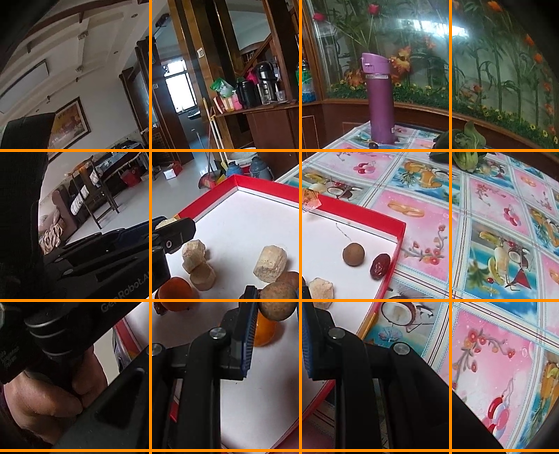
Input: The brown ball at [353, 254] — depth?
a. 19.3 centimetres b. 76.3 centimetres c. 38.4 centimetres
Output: a. 19.3 centimetres
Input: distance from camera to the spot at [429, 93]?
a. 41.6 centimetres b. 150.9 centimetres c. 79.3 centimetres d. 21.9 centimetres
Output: c. 79.3 centimetres
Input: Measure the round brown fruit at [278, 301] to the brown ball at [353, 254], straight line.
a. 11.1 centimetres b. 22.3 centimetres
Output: a. 11.1 centimetres
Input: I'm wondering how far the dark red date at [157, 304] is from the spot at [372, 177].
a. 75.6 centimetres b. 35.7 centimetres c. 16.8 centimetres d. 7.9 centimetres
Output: b. 35.7 centimetres
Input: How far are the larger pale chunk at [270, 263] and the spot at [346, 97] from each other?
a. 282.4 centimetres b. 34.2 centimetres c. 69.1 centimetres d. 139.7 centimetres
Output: d. 139.7 centimetres
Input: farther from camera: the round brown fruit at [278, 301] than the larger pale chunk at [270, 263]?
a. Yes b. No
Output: b. No
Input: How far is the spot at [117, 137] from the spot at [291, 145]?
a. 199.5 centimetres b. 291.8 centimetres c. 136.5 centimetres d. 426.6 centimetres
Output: d. 426.6 centimetres
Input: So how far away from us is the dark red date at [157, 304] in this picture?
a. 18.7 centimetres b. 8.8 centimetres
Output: a. 18.7 centimetres
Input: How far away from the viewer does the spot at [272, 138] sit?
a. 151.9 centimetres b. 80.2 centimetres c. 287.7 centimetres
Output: a. 151.9 centimetres
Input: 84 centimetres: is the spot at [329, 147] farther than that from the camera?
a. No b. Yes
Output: a. No
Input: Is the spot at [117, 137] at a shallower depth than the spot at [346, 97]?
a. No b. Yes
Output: a. No
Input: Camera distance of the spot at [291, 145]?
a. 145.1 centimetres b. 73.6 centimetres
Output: a. 145.1 centimetres
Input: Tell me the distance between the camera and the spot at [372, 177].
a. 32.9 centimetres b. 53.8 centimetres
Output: a. 32.9 centimetres
